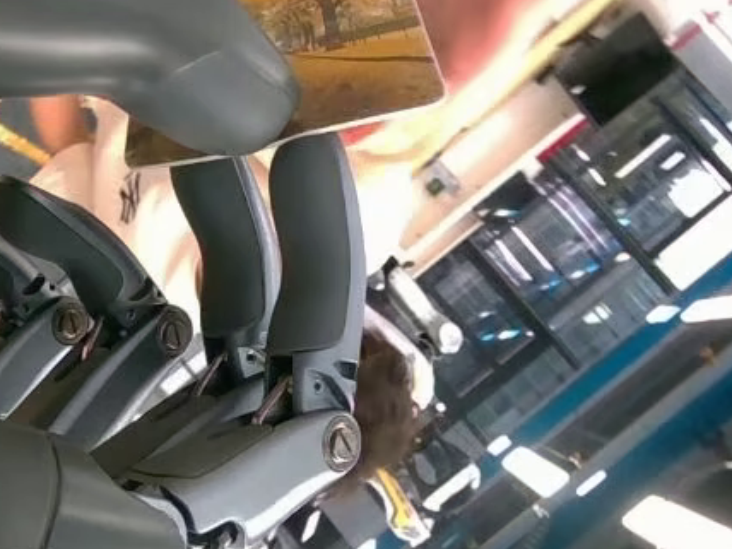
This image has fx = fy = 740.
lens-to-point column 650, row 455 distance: 4.23 meters
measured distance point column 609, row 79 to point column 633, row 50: 0.15 meters
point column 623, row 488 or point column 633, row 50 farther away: point column 623, row 488
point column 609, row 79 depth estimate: 3.04 meters
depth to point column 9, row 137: 2.16 meters
